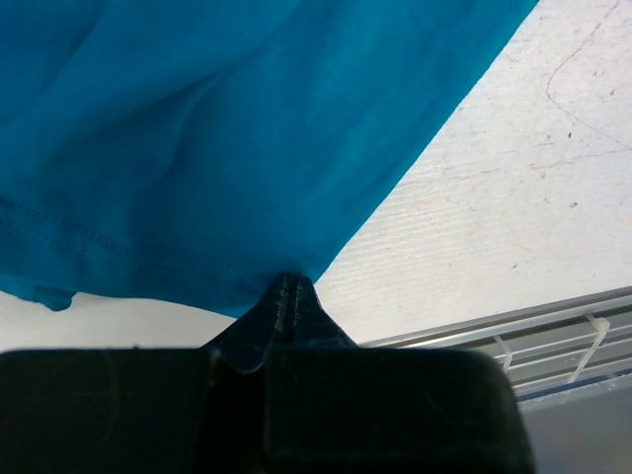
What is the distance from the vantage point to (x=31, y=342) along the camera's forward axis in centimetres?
15.4

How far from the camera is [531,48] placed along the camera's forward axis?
0.392ft

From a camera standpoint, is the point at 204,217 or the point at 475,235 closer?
the point at 204,217

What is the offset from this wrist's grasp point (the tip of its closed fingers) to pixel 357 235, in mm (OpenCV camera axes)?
(25, -19, 4)

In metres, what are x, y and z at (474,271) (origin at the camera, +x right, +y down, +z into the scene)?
(0.078, 0.014, 0.182)

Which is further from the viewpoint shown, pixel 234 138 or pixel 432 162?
pixel 432 162

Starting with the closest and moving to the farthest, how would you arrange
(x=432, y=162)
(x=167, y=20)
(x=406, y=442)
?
(x=406, y=442)
(x=167, y=20)
(x=432, y=162)

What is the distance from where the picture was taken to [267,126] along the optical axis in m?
0.12

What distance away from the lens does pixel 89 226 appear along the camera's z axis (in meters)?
0.13

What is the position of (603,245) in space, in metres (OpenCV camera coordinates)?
(0.147, 0.002, 0.191)

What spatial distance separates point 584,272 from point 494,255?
0.07 m

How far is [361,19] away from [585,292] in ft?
0.66

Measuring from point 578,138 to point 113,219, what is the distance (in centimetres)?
17.0

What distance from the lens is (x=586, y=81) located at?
5.14 inches

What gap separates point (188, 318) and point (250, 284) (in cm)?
3.4

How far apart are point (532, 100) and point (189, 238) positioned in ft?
0.42

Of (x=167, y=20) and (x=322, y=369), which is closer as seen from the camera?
(x=322, y=369)

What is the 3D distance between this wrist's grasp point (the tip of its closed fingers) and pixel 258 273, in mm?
15

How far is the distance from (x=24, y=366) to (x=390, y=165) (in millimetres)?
119

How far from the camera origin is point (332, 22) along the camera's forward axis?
0.337ft

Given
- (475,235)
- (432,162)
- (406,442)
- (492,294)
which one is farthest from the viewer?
(492,294)

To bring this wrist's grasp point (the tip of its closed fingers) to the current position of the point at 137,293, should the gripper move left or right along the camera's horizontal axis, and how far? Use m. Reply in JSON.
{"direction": "left", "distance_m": 0.059}

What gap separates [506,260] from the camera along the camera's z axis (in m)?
0.18

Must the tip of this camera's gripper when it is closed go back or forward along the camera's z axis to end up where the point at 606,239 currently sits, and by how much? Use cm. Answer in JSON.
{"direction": "forward", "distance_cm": 3.9}

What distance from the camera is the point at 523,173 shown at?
0.494ft

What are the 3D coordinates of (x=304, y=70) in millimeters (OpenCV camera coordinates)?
(-1, -48, 110)

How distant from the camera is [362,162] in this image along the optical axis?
0.13m
